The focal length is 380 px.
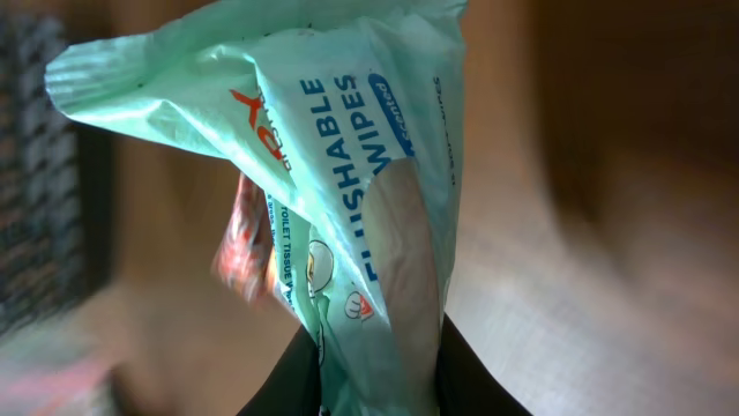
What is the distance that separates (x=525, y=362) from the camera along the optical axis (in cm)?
15.0

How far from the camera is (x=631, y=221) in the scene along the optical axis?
12.2 centimetres

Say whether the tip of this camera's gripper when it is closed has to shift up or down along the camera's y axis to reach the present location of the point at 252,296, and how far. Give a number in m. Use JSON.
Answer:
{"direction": "down", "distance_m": 0.023}

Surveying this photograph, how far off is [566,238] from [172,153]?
0.320m

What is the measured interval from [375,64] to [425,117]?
15 mm

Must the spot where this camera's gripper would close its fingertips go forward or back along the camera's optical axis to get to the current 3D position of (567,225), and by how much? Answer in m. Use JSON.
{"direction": "forward", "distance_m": 0.039}

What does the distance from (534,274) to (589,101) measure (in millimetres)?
65

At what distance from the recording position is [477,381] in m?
0.065

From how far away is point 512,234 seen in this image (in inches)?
5.80

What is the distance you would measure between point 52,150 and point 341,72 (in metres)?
0.438

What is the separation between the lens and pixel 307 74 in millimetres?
71

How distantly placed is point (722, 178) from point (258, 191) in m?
0.196

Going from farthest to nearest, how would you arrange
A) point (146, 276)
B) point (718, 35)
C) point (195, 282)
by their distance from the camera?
point (146, 276), point (195, 282), point (718, 35)

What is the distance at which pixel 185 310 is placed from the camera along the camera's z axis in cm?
35.5

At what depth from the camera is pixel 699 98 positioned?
0.354 ft

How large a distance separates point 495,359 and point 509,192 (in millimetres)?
72

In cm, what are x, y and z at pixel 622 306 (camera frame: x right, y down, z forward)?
(8.7, 3.4, 12.6)

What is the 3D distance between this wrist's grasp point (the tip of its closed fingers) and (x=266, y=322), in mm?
193

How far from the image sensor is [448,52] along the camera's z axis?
85mm

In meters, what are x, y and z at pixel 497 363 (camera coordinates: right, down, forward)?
(0.055, 0.066, 0.158)

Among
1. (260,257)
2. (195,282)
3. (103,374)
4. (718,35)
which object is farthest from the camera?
(103,374)

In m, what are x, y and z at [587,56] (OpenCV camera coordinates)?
(0.074, -0.050, 0.124)

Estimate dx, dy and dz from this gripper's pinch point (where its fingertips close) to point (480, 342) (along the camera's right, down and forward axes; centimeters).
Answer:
(5.0, 2.4, 6.7)

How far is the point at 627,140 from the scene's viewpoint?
4.71 inches

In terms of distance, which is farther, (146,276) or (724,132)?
(146,276)

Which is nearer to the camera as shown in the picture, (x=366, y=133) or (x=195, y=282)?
(x=366, y=133)
